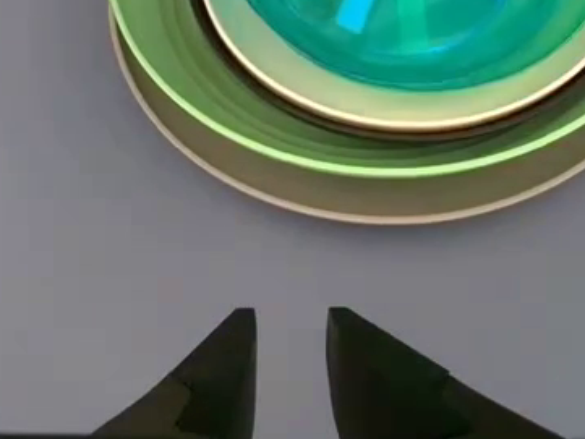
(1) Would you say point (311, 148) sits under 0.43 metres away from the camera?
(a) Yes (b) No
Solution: (a) Yes
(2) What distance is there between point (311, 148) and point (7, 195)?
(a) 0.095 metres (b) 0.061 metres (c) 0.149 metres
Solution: (c) 0.149 metres
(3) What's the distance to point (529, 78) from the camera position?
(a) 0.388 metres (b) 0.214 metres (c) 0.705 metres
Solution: (b) 0.214 metres
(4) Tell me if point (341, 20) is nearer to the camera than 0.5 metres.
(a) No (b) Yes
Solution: (b) Yes
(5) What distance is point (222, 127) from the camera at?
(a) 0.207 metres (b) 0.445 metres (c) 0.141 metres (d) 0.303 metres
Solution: (a) 0.207 metres
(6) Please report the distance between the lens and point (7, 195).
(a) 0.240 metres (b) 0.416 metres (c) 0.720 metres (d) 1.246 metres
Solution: (a) 0.240 metres
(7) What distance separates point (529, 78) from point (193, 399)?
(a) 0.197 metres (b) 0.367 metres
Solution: (a) 0.197 metres
